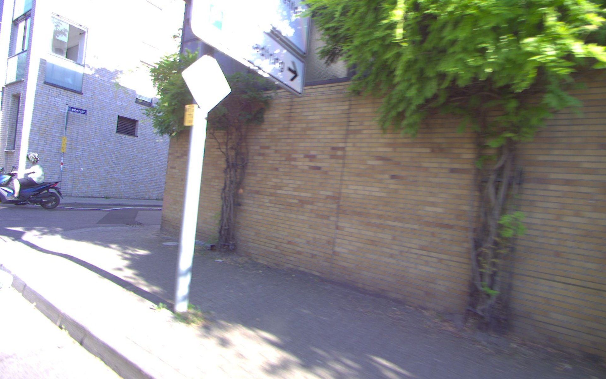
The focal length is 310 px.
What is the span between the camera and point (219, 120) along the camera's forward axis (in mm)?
5709

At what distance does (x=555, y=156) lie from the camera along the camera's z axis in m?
3.24

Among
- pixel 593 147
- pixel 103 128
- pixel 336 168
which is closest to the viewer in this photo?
pixel 593 147

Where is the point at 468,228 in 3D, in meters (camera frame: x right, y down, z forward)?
(1.92, 0.34, 3.65)

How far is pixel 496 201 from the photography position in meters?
3.31

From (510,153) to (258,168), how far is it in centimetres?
376

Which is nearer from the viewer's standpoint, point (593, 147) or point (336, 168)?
point (593, 147)

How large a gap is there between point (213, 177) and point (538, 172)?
17.0 ft

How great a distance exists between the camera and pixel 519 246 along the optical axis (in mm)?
3369

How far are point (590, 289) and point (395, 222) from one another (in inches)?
78.1

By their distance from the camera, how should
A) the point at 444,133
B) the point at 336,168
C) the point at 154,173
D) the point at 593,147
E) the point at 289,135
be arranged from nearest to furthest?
the point at 593,147
the point at 444,133
the point at 336,168
the point at 289,135
the point at 154,173

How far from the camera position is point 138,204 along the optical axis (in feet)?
47.9

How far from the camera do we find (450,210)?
149 inches

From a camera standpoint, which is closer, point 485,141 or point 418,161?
point 485,141

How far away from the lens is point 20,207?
9636 millimetres

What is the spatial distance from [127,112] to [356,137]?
14279 mm

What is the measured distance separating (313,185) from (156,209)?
11.2 m

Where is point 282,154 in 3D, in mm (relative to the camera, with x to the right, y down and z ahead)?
(-360, -708, 5249)

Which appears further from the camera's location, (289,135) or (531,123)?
(289,135)

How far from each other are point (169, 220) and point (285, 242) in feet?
10.7

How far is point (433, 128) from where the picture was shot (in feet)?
12.9

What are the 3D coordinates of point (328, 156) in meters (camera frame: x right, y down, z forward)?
(0.37, -0.61, 4.75)

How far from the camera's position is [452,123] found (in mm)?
3817
